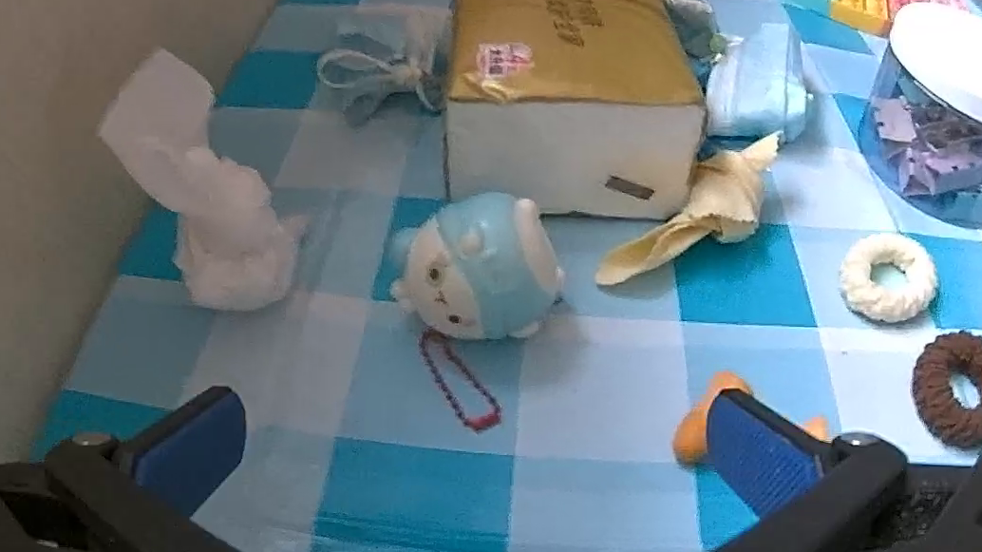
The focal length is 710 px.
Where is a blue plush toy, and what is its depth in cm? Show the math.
Pixel: (482, 272)
Edge pixels: (398, 265), (557, 265)
Size in the image = 557 - 398 = 159 px
Actual size: about 5.1 cm
Depth = focal length * actual size / size in the image = 710 * 5.1 / 159 = 22.8 cm
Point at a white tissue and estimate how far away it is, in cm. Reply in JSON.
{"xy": [235, 255], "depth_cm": 23.0}
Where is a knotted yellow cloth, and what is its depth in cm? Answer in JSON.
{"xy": [730, 182], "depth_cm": 26.5}
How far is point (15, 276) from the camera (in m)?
0.200
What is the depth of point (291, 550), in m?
0.184
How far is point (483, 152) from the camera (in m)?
0.261
